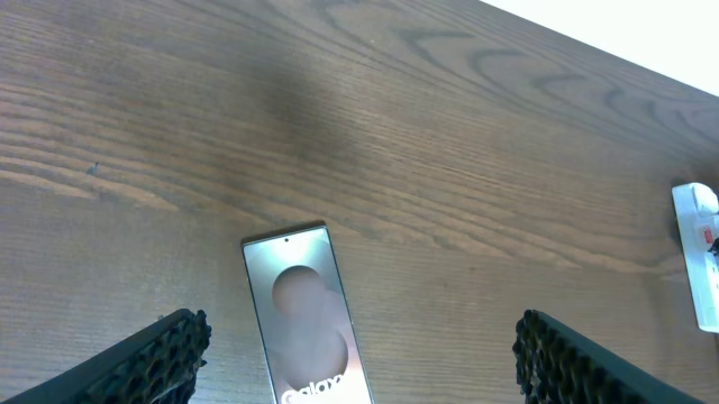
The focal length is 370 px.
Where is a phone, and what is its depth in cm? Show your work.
Location: (318, 375)
Endpoints: (261, 332), (347, 311)
Span in pixels = sqrt((347 - 261)^2 + (332 - 311)^2) = 89 px
Actual span ≈ 7.4 cm
Depth = focal length * actual span / span in pixels = 370 * 7.4 / 89 = 30.8 cm
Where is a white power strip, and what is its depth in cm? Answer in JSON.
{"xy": [694, 198], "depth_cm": 51.3}
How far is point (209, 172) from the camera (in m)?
0.32
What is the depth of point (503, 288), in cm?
39.5
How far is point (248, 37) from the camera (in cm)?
36.2
